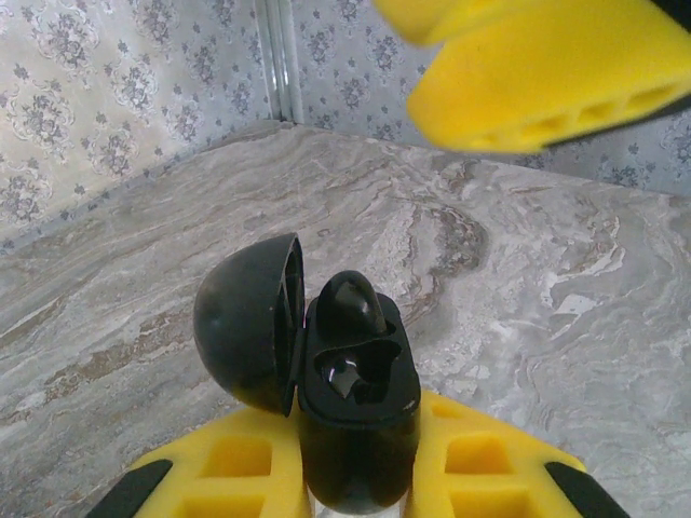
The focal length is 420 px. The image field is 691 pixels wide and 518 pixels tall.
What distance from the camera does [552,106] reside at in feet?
0.29

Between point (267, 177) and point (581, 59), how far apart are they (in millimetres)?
467

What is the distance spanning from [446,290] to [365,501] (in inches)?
11.82

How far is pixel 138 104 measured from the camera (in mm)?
523

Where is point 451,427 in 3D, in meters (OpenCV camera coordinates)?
(0.019, 0.029, 0.073)

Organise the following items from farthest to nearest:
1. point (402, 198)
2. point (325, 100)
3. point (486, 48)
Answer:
1. point (325, 100)
2. point (402, 198)
3. point (486, 48)

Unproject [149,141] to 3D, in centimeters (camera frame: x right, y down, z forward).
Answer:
(-25.3, -15.3, 55.1)

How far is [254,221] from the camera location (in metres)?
0.45

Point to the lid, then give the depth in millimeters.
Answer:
[243,324], 66 millimeters

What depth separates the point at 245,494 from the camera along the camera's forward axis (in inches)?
2.30

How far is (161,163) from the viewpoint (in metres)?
0.57

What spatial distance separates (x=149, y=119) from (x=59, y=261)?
0.755ft

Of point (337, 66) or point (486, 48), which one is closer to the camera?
point (486, 48)

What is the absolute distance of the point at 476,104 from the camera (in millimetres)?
89

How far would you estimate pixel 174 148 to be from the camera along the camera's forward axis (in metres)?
0.59

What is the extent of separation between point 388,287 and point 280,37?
0.51 meters

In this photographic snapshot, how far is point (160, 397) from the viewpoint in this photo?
0.28 meters

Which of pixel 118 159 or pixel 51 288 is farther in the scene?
pixel 118 159
